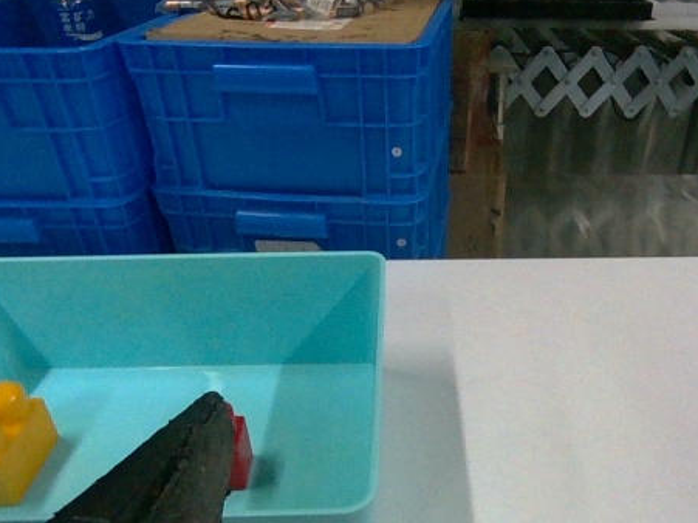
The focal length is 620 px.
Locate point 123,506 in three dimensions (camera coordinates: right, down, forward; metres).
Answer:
(-0.026, 0.029, 0.073)

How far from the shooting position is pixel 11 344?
1.673ft

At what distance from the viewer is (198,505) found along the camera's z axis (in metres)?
0.087

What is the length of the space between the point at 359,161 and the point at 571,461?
1.266 feet

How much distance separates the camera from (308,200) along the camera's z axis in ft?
2.293

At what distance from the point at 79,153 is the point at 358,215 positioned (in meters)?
0.293

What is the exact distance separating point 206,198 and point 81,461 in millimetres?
360

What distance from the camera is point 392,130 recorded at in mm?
650

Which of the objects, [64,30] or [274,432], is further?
[64,30]

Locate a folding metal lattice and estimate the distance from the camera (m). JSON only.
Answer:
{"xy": [652, 84], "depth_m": 1.404}

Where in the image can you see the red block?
(242,451)

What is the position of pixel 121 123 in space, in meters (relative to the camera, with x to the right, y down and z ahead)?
(-0.237, -0.143, 0.701)

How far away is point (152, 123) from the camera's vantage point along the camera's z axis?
0.704 meters

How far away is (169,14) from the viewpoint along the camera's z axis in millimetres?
825

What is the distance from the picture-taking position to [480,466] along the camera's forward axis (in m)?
0.408

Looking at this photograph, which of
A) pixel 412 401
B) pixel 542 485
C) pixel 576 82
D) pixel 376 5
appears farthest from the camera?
pixel 576 82

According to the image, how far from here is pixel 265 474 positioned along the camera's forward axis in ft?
1.340

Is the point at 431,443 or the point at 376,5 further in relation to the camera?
the point at 376,5

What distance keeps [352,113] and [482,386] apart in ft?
1.036
